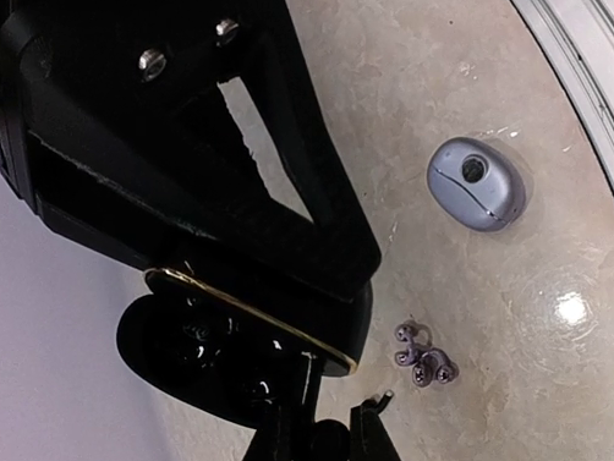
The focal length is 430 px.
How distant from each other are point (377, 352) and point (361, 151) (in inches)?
6.18

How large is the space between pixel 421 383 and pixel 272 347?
0.690 ft

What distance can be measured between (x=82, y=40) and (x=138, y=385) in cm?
75.1

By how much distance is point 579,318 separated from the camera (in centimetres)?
21.3

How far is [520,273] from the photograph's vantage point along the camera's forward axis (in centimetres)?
24.1

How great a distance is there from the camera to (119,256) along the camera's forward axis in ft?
0.35

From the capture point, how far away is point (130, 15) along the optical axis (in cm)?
7.0

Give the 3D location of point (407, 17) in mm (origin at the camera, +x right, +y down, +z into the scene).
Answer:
(74, -156, 285)

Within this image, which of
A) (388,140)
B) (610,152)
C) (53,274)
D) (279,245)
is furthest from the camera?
(53,274)

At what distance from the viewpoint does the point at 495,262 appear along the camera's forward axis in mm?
253

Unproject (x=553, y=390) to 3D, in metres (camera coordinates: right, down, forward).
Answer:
(0.151, 0.100, 0.224)

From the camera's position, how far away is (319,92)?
356 millimetres

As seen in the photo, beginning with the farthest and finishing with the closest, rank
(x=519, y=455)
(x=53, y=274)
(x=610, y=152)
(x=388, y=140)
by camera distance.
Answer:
1. (x=53, y=274)
2. (x=388, y=140)
3. (x=519, y=455)
4. (x=610, y=152)

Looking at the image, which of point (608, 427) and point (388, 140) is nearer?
point (608, 427)

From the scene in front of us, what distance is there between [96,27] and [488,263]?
0.25 m

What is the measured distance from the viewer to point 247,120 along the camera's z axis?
0.43 meters

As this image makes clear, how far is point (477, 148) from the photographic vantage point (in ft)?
0.77

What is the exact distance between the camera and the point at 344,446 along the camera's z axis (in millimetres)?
89

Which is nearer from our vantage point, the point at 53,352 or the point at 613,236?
the point at 613,236

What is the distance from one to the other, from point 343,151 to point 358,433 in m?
0.28

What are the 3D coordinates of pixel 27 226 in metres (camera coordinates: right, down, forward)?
(-0.499, -0.002, 0.662)

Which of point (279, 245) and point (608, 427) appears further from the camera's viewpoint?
point (608, 427)

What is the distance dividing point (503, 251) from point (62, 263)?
0.71 meters
